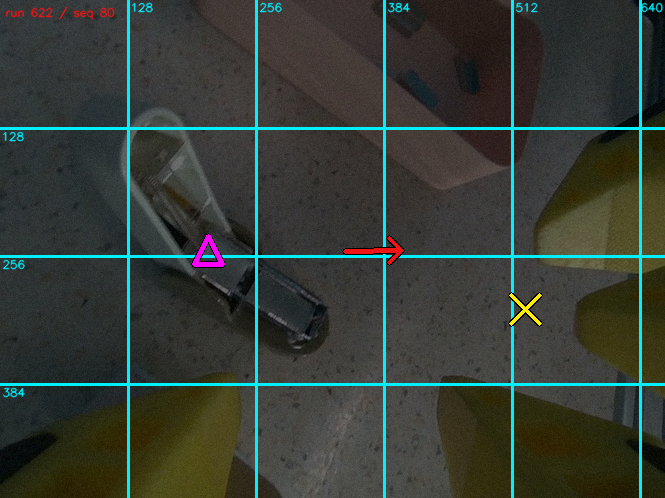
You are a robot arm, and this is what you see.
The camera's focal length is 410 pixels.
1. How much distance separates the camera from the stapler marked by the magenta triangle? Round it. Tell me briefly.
Somewhere near 14 cm.
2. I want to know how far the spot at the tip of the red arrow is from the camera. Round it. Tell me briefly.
Maybe 20 cm.
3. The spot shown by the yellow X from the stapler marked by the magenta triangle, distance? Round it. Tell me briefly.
Straight line: 18 cm.
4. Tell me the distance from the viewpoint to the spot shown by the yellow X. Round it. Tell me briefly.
Roughly 23 cm.
